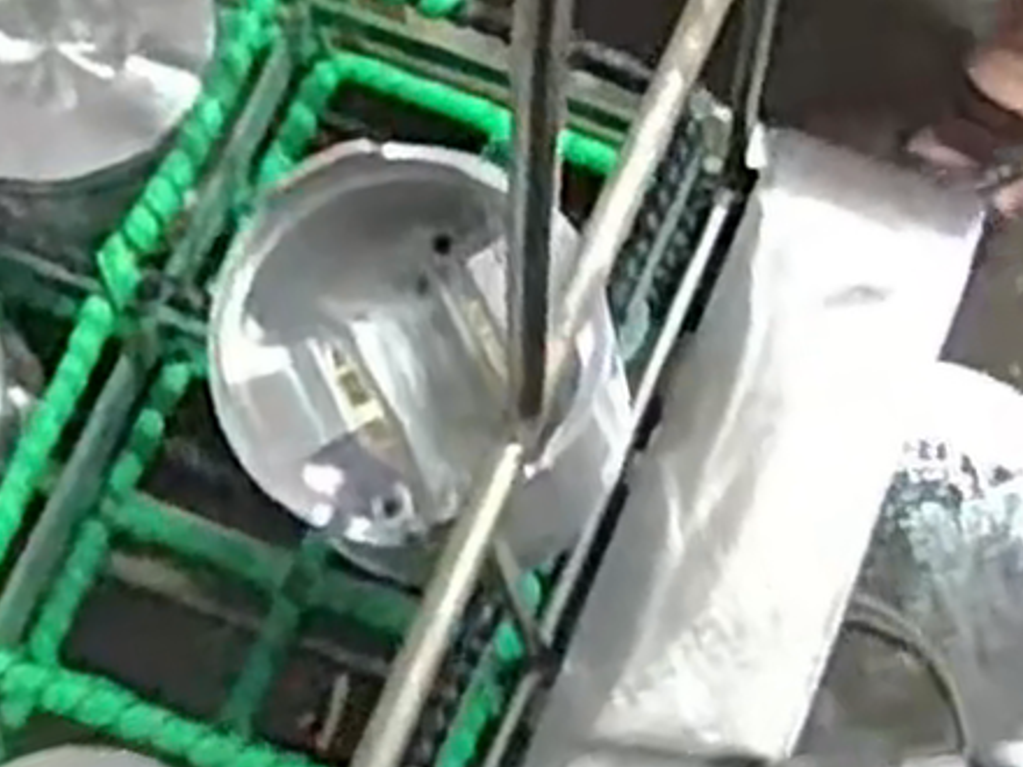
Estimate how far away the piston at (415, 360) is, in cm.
55.2
